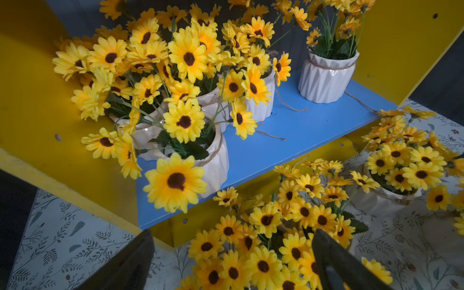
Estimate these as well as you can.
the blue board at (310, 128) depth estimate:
29.7 centimeters.
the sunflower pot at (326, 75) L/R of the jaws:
Right.
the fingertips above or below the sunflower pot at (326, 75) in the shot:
Below.
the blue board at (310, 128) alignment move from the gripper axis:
14.3 centimeters to the right, then 2.1 centimeters down.
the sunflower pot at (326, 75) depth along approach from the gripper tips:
25.6 centimeters.
